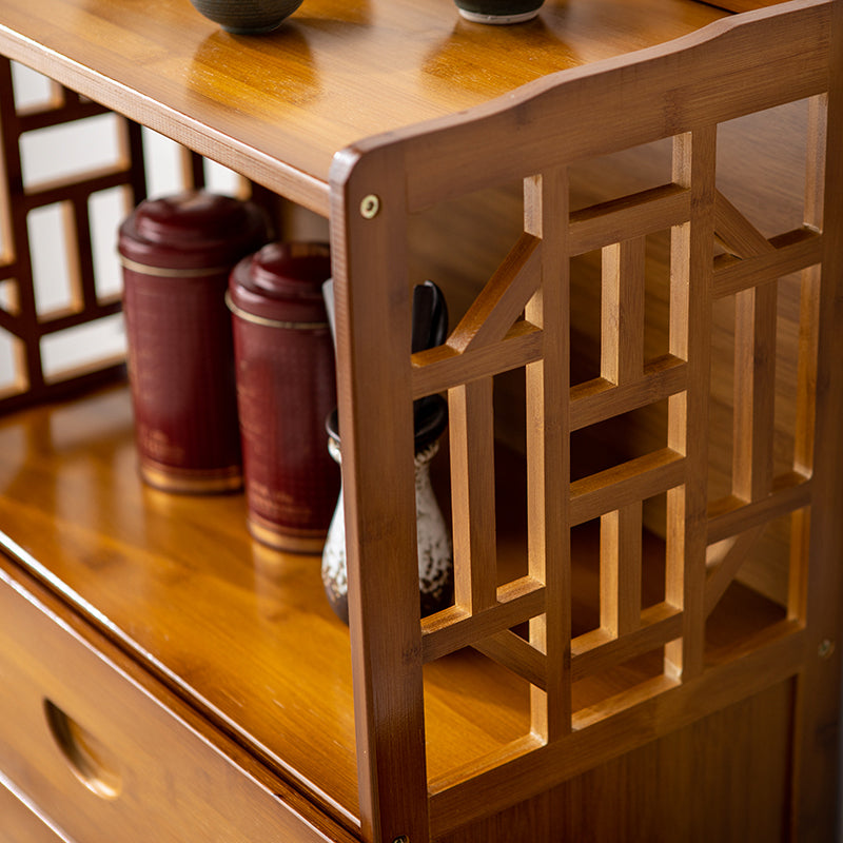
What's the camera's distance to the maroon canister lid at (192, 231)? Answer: 1058 mm
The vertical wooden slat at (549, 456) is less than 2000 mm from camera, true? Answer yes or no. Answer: yes
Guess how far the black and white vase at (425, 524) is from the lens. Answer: 949 mm
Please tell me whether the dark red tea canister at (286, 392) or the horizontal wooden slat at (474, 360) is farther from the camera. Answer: the dark red tea canister
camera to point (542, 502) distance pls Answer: 811 mm
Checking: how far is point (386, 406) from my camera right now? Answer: 756 mm
